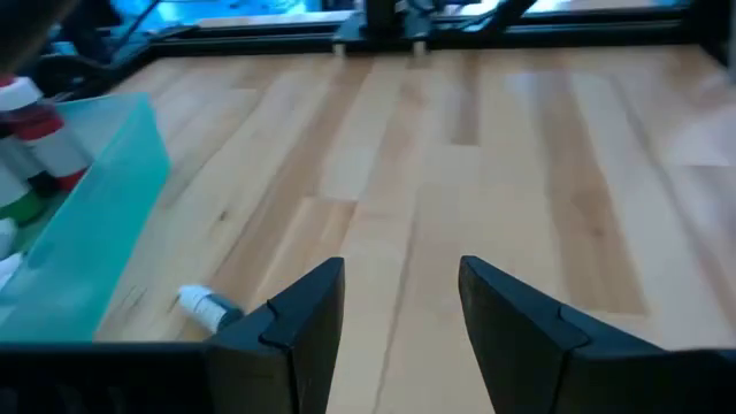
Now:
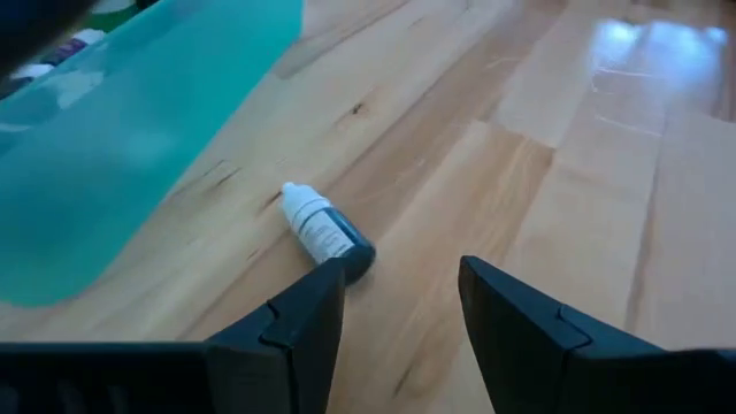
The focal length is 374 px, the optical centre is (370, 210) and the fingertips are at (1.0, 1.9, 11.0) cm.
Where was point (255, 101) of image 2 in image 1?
[148, 234]
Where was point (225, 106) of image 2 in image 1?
[125, 247]
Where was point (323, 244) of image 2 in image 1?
[209, 317]
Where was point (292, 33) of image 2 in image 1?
[165, 172]
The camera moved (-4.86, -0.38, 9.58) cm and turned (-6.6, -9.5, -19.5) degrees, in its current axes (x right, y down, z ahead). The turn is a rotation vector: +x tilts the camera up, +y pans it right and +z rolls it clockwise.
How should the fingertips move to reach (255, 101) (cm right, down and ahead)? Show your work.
Same point in image 1: (148, 234)
Lens distortion: small
With the camera's turn undone = (148, 234) rotated by (6.6, 9.5, 19.5) degrees = (234, 131)
Disparity in y = 131 − 101 = 30 px
Pixels from centre = 131 − 210 = -79 px
Depth = (focal length × move down − pixels from centre × move ahead) ÷ disparity = (374 × (-0.38) − (-79) × 9.58) ÷ 30 = (-142.12 − (-756.82)) ÷ 30 = 614.7 ÷ 30 = 20.5 cm
Right of the camera = (x − centre x) × depth ÷ focal length = (255 − 370) × 20.5 ÷ 374 = -6.3 cm
Down from the camera = (y − centre y) × depth ÷ focal length = (101 − 210) × 20.5 ÷ 374 = -6.0 cm
From the fingertips = (right, down, depth) − fingertips = (-6.3, -6.0, 20.5) − (1.0, 1.9, 11.0) = (-7.3, -7.9, 9.5) cm
Is that point where the fingertips would close? no
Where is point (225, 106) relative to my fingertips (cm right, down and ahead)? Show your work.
Same point in image 1: (125, 247)
Lens distortion: small
With the camera's turn undone = (125, 247) rotated by (6.6, 9.5, 19.5) degrees = (212, 136)
Disparity in y = 136 − 106 = 30 px
Pixels from centre = 136 − 210 = -74 px
Depth = (focal length × move down − pixels from centre × move ahead) ÷ disparity = (374 × (-0.38) − (-74) × 9.58) ÷ 30 = (-142.12 − (-708.92)) ÷ 30 = 566.8 ÷ 30 = 18.9 cm
Right of the camera = (x − centre x) × depth ÷ focal length = (225 − 370) × 18.9 ÷ 374 = -7.3 cm
Down from the camera = (y − centre y) × depth ÷ focal length = (106 − 210) × 18.9 ÷ 374 = -5.3 cm
From the fingertips = (right, down, depth) − fingertips = (-7.3, -5.3, 18.9) − (1.0, 1.9, 11.0) = (-8.3, -7.2, 7.9) cm
Is that point where the fingertips would close? no
